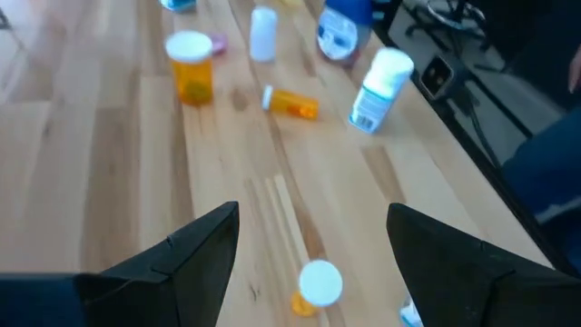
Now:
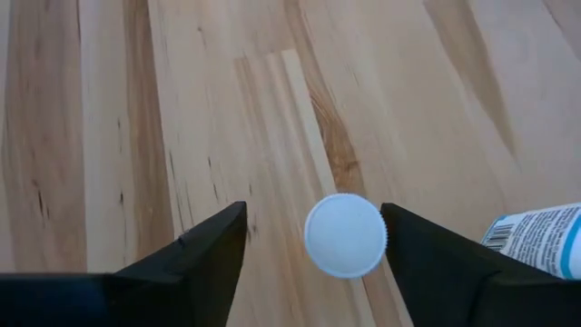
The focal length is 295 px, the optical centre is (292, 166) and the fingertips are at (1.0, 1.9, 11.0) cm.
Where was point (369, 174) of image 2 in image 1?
[332, 257]
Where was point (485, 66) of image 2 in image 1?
[399, 191]
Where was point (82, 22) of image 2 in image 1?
[141, 152]
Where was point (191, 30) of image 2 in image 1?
[214, 159]
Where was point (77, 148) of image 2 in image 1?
[135, 239]
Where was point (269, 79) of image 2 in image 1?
[266, 194]
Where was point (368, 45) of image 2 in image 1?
[328, 175]
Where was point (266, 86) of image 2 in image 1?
[264, 198]
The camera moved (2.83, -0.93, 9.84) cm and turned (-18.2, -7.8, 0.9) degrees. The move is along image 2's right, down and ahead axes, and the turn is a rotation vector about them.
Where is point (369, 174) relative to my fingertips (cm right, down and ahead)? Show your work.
Match in image 1: (332, 257)
Lens distortion: small
Corrected for the turn = (332, 257) rotated by (18.2, 7.8, -0.9) degrees = (372, 161)
Disparity in y = 161 − 174 = -13 px
Pixels from centre = 161 − 166 = -5 px
Depth = (focal length × move down − pixels from centre × move ahead) ÷ disparity = (295 × (-0.93) − (-5) × 9.84) ÷ (-13) = (-274.35 − (-49.2)) ÷ (-13) = -225.15 ÷ (-13) = 17.3 cm
Right of the camera = (x − centre x) × depth ÷ focal length = (369 − 292) × 17.3 ÷ 295 = 4.5 cm
Down from the camera = (y − centre y) × depth ÷ focal length = (174 − 166) × 17.3 ÷ 295 = 0.5 cm
Offset = (right, down, depth) − fingertips = (4.5, 0.5, 17.3) − (1.0, 1.9, 11.0) = (3.5, -1.4, 6.3) cm
Between the fingers? no
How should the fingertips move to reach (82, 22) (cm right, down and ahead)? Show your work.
Match in image 1: (141, 152)
Lens distortion: small
Corrected for the turn = (141, 152) rotated by (18.2, 7.8, -0.9) degrees = (180, 59)
Disparity in x = 180 − 82 = 98 px
Pixels from centre = 180 − 292 = -112 px
Depth = (focal length × move right − pixels from centre × move ahead) ÷ disparity = (295 × 2.83 − (-112) × 9.84) ÷ 98 = (834.85 − (-1102.08)) ÷ 98 = 1936.93 ÷ 98 = 19.8 cm
Right of the camera ≈ -14.3 cm
Down from the camera ≈ -9.8 cm
Offset = (right, down, depth) − fingertips = (-14.3, -9.8, 19.8) − (1.0, 1.9, 11.0) = (-15.3, -11.7, 8.8) cm
Between the fingers? no
